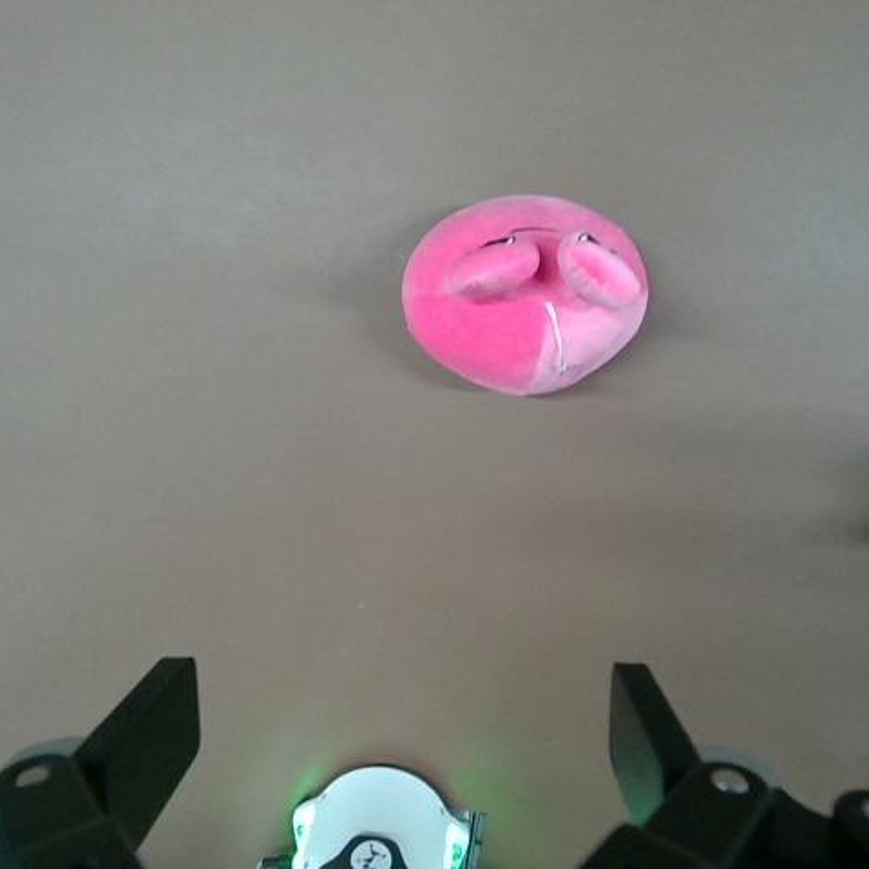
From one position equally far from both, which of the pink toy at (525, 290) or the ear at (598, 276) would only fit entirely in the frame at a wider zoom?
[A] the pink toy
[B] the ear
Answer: [A]
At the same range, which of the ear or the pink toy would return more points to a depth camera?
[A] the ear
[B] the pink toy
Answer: [B]
